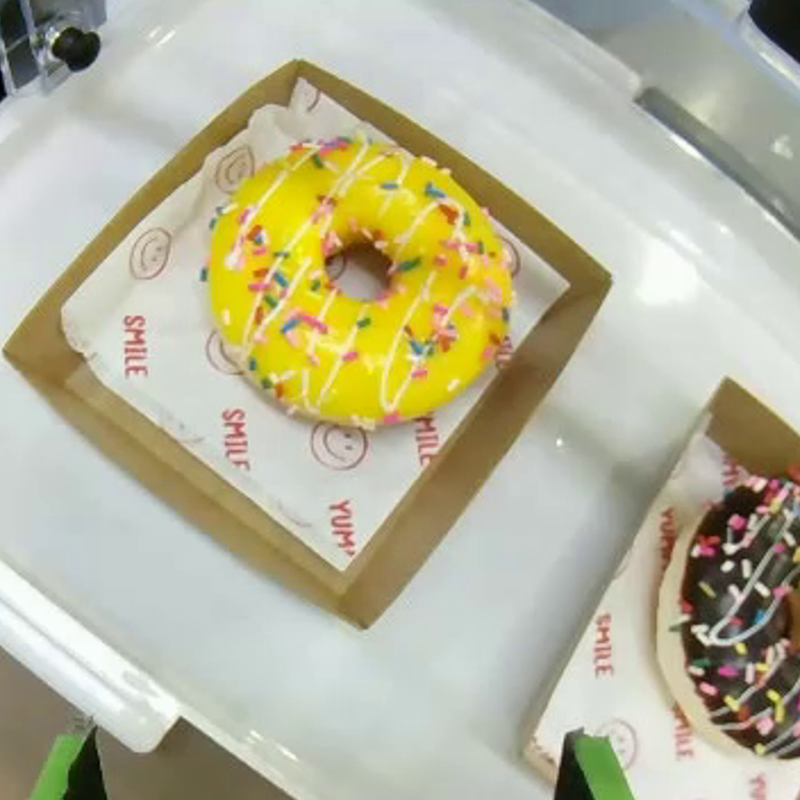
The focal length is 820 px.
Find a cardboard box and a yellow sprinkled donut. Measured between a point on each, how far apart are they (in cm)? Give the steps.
Cardboard box: at (357, 589), depth ≈ 24.0 cm
Yellow sprinkled donut: at (342, 360), depth ≈ 22.7 cm
Offset in the image plane ≈ 6.5 cm
Depth offset = 24.0 − 22.7 = 1.3 cm
Straight-line distance = √(offset in the image plane² + depth offset²) = √(6.5² + 1.3²) = 6.6 cm
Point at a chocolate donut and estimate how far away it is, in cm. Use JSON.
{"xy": [771, 598], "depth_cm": 22.1}
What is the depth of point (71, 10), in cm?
22.5
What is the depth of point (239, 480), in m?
0.247
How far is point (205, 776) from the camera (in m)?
0.241
